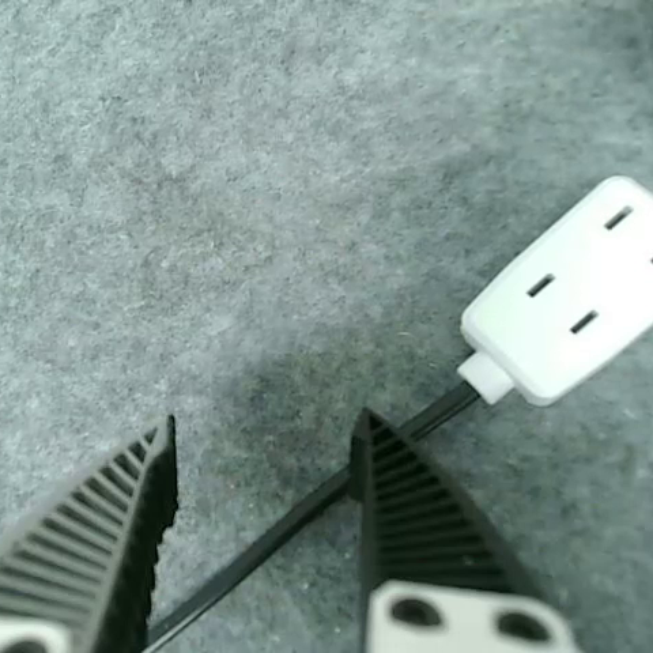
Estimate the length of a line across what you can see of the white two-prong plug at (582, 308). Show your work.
Real size: about 3.0 cm
Edges: (529, 248), (620, 351)
Size in the image = sqrt((620 - 529)^2 + (351 - 248)^2) = 137 px
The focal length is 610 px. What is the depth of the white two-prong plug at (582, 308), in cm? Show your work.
Depth = focal length * real size / size in the image = 610 * 3.0 / 137 = 13.4 cm
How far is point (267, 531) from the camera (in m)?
0.16
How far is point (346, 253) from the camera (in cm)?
17.8
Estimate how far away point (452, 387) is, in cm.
15.7
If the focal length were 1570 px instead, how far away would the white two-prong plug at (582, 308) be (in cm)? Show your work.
Depth = focal length * real size / size in the image = 1570 * 3.0 / 137 = 34.4 cm
